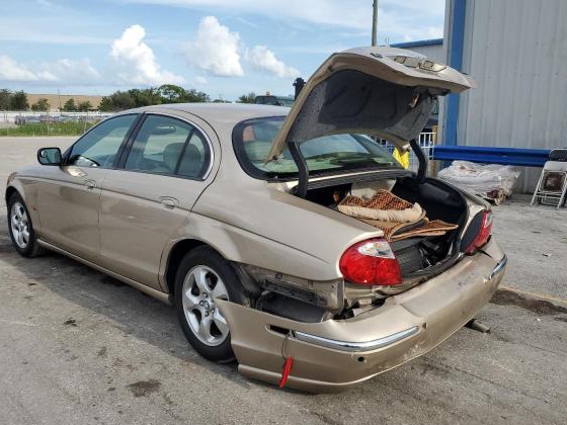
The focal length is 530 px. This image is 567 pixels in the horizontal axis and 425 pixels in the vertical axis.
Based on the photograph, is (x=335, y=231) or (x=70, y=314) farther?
(x=70, y=314)

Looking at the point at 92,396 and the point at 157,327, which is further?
the point at 157,327

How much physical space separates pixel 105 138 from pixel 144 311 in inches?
59.5

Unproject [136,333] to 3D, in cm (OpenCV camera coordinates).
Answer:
(-104, 86, 378)

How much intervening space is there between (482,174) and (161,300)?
7160 mm

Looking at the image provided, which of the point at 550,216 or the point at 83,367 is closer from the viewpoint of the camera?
the point at 83,367

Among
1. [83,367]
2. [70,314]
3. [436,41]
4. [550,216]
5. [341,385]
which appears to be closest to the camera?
[341,385]

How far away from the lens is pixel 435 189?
4.00m

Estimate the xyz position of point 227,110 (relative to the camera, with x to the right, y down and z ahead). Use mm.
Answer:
(-405, -734, 3842)

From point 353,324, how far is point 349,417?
53cm

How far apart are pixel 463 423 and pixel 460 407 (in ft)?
0.49

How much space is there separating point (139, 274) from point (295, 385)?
5.10ft

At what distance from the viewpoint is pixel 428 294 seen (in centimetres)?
297

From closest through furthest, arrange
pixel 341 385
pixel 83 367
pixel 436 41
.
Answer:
pixel 341 385, pixel 83 367, pixel 436 41

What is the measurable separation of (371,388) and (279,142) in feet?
5.01

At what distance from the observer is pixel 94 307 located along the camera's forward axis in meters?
4.26

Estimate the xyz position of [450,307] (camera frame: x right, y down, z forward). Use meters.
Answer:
(0.93, 0.53, 2.99)

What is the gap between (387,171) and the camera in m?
3.81

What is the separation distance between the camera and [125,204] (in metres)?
3.86

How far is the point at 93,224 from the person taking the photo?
4224 mm

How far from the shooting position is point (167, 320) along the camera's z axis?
4.01 m

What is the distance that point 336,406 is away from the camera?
290cm

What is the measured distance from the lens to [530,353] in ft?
11.4
